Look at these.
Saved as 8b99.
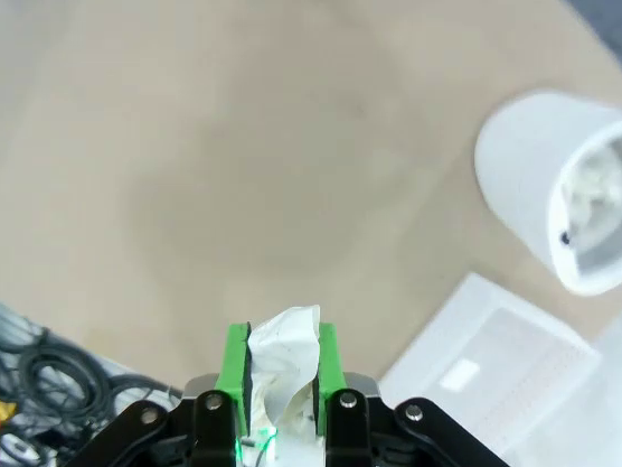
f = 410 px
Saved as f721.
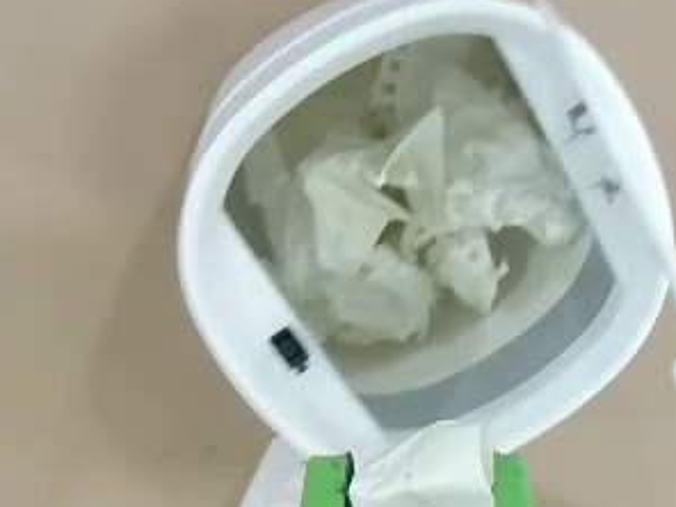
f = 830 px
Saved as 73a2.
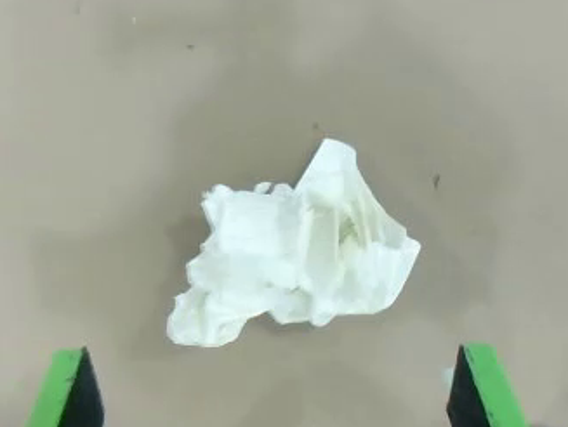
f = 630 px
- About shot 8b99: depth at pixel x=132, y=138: 13.3 inches
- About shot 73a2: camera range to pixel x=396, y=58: 7.4 inches
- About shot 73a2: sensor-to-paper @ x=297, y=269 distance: 6.9 inches
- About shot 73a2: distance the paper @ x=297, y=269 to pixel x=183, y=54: 2.9 inches
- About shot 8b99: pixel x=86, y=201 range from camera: 14.2 inches
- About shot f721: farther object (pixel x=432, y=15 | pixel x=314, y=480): Pixel x=432, y=15
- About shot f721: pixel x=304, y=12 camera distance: 12.9 inches
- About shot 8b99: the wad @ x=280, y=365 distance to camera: 5.5 inches
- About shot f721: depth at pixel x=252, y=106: 8.2 inches
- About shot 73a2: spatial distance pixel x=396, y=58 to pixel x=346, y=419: 5.1 inches
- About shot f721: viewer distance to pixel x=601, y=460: 16.5 inches
